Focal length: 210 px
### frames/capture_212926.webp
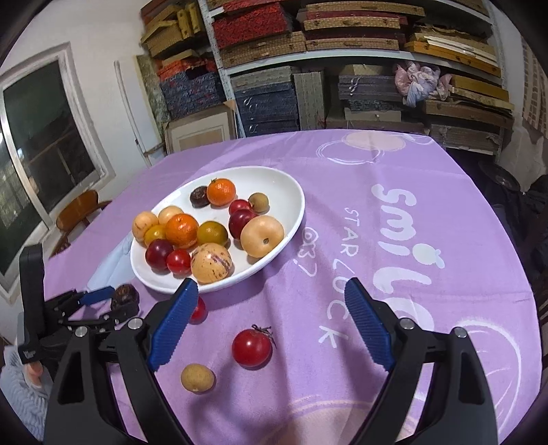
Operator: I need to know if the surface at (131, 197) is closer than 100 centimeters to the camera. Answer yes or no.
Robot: yes
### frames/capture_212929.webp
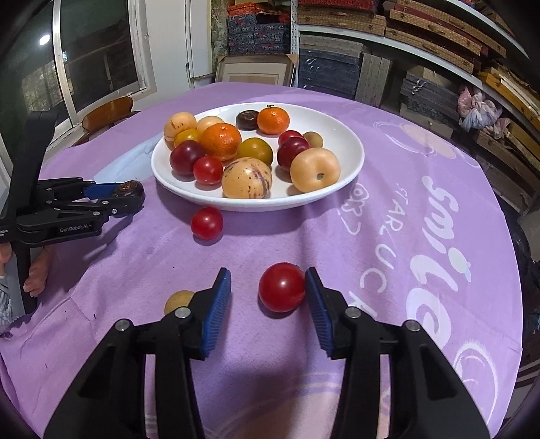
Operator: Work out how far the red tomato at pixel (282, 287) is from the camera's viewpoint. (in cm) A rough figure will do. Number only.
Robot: 12
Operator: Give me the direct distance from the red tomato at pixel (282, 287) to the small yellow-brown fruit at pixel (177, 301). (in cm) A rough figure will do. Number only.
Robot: 7
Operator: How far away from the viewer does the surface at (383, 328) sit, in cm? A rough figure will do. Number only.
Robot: 6
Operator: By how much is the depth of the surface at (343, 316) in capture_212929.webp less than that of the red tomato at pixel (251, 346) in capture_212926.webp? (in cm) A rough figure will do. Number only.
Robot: 7
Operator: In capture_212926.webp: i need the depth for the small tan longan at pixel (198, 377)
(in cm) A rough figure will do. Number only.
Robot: 13
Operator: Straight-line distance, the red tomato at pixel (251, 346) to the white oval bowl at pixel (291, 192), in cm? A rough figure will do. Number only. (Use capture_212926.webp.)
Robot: 21
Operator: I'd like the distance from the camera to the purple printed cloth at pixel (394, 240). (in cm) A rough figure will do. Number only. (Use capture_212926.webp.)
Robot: 22
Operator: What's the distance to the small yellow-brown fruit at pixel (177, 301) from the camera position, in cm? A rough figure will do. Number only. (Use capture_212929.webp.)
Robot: 12
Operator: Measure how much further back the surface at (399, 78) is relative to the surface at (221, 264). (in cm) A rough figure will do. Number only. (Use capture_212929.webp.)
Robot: 67
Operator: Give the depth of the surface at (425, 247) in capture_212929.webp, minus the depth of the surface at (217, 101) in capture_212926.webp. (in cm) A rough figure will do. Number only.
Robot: -113
